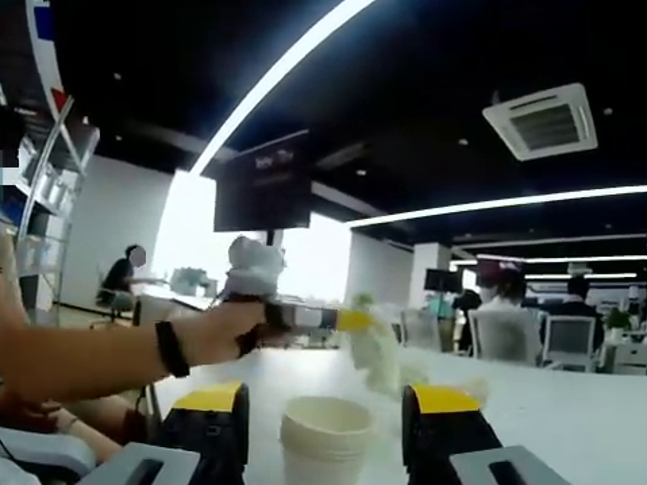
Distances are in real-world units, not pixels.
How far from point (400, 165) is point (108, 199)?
~15.7 feet
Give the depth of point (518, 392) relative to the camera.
~1.8 feet
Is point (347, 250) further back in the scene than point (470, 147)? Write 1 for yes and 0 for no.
1
